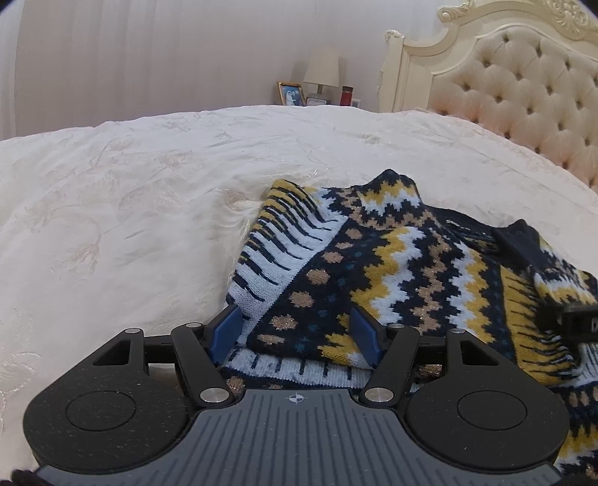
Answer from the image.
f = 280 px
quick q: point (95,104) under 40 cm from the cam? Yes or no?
no
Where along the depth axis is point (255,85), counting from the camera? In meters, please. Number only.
1.255
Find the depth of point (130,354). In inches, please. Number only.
2.9
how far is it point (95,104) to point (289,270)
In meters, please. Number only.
1.166
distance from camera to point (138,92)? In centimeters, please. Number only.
88.5
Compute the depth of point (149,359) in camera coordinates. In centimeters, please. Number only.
8.3
